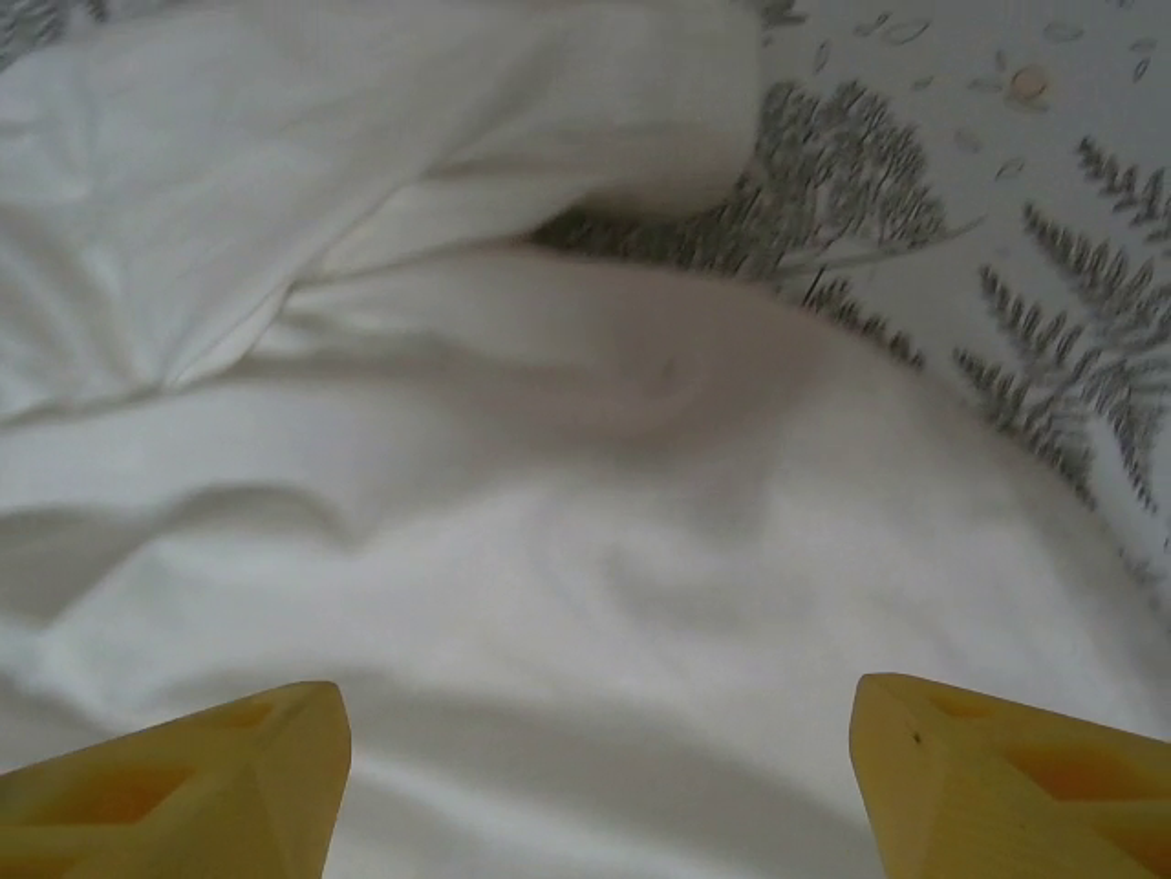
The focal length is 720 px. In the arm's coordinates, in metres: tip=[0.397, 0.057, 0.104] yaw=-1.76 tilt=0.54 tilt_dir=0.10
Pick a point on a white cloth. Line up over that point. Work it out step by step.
White cloth: at (599, 522)
Going straight down, the gripper lands at: (654, 607)
Gap right in the image: about -0.013 m
Gap up in the image: about 0.021 m
Image right, in the arm's axes = (cos(yaw), sin(yaw)) = (cos(-1.76), sin(-1.76)) = (-0.188, -0.982)
Image up, in the arm's axes = (-sin(yaw), cos(yaw)) = (0.982, -0.188)
Move = gap right * image right + gap up * image up = -0.013 * (-0.188, -0.982) + 0.021 * (0.982, -0.188) = (0.023, 0.009) m
Target = tip + move = (0.397, 0.057) + (0.023, 0.009) = (0.420, 0.066) m
Distance to move = sqrt(0.023^2 + 0.009^2) = 0.025 m
Lined up before the move (within 0.02 m)? 0.025 >= 0.02, so no
